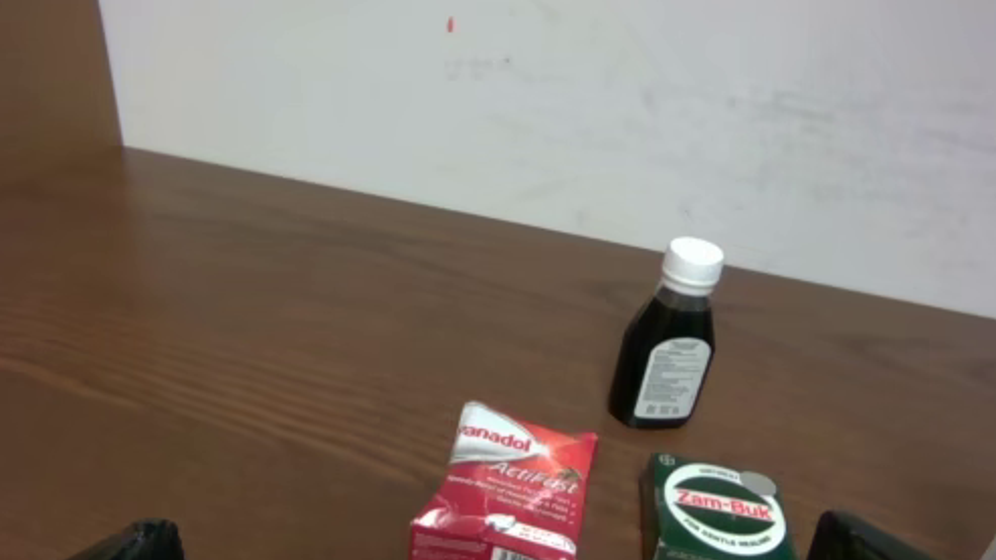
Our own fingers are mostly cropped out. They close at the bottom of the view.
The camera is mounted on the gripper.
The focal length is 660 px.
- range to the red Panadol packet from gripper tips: 18.0 cm
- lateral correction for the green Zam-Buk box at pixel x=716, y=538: Right
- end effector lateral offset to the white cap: 10.8 cm to the right
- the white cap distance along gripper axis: 24.4 cm
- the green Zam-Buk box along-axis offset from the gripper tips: 14.4 cm
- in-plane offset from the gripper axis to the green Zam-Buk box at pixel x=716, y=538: 10.3 cm to the right, then 14.2 cm down
